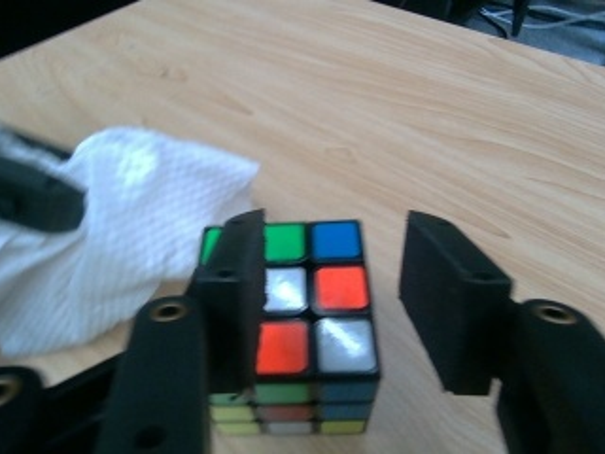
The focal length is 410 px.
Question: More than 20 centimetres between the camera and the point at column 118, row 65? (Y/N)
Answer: Y

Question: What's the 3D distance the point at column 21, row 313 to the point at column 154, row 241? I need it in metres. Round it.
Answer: About 0.06 metres

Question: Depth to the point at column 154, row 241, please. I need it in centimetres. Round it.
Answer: About 15 centimetres

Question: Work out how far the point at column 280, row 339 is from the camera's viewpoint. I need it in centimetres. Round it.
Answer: About 11 centimetres

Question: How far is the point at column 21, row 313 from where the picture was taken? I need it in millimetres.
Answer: About 154 millimetres

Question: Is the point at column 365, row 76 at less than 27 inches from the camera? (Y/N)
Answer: Y

